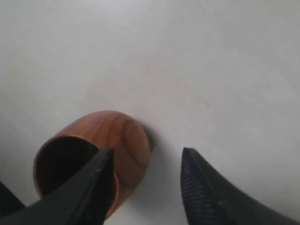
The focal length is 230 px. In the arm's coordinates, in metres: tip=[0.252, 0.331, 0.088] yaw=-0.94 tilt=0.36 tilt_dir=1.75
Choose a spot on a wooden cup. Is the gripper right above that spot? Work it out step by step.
Wooden cup: pixel (119, 139)
Where the gripper would land: (181, 118)
Error right in the picture ≈ -0.031 m
Error up in the picture ≈ -0.002 m
Picture right, in the arm's axes = (cos(yaw), sin(yaw)) = (cos(-0.94), sin(-0.94)) = (0.590, -0.808)
Picture up, in the arm's axes = (-sin(yaw), cos(yaw)) = (0.808, 0.590)
Move = error right · picture right + error up · picture up = -0.031 · (0.590, -0.808) + (-0.002) · (0.808, 0.590) = (-0.020, 0.024) m
Target = tip + move = (0.252, 0.331) + (-0.020, 0.024) = (0.232, 0.355) m
Length of the move = √((-0.020)² + 0.024²) = 0.031 m
Lined up (within 0.02 m)? 0.031 ≥ 0.02, so no
